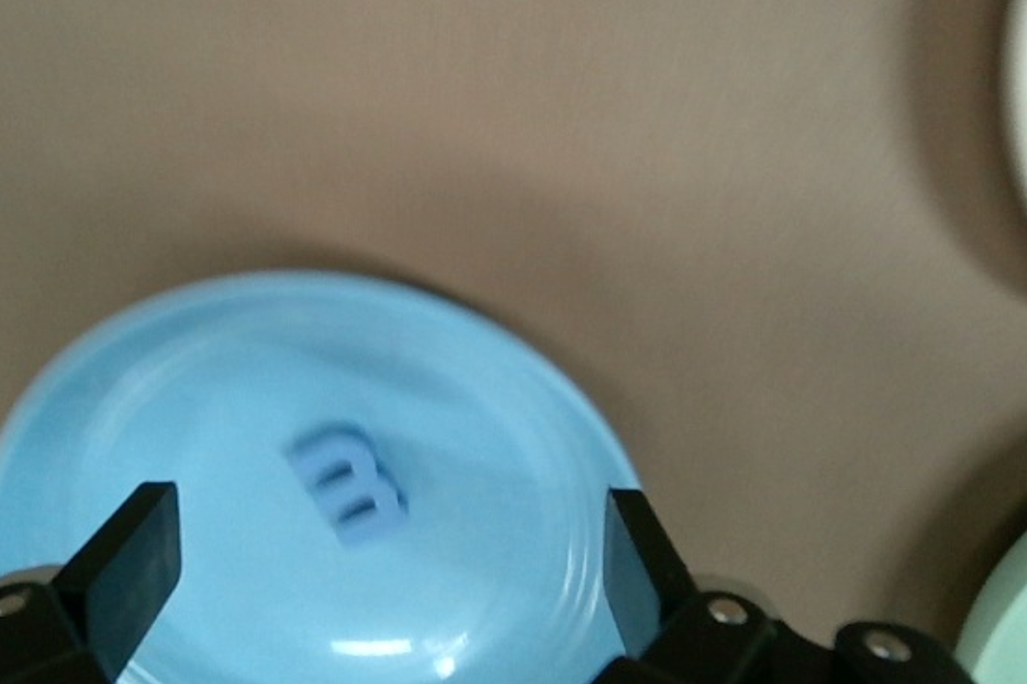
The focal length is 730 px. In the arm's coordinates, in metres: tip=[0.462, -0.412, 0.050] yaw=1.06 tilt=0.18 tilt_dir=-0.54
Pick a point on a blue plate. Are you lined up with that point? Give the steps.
Blue plate: at (393, 475)
Where the gripper would land: (403, 420)
Error right in the image ≈ -0.004 m
Error up in the image ≈ -0.017 m
Image right, in the arm's axes = (cos(yaw), sin(yaw)) = (cos(1.06), sin(1.06)) = (0.489, 0.872)
Image up, in the arm's axes = (-sin(yaw), cos(yaw)) = (-0.872, 0.489)
Move = error right · image right + error up · image up = -0.004 · (0.489, 0.872) + (-0.017) · (-0.872, 0.489) = (0.013, -0.012) m
Target = tip + move = (0.462, -0.412) + (0.013, -0.012) = (0.475, -0.424) m
Length of the move = √(0.013² + (-0.012)²) = 0.018 m
Lined up (within 0.02 m)? 0.018 < 0.02, so yes
